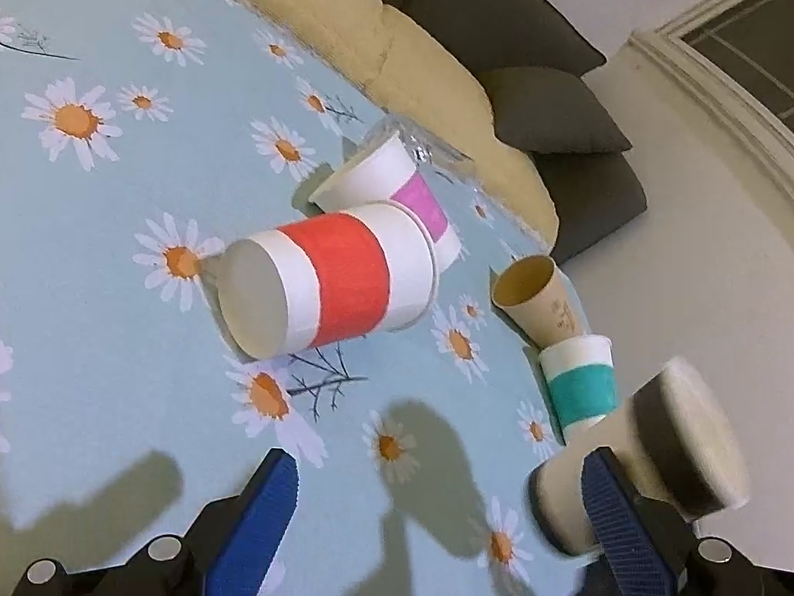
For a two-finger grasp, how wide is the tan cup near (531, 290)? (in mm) ~62 mm
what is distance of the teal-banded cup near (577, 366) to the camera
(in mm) ~417 mm
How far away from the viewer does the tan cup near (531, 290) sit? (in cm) ~45.8 cm
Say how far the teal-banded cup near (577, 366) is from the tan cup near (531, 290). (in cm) ~9.0 cm
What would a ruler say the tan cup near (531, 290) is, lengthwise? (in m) ~0.091 m
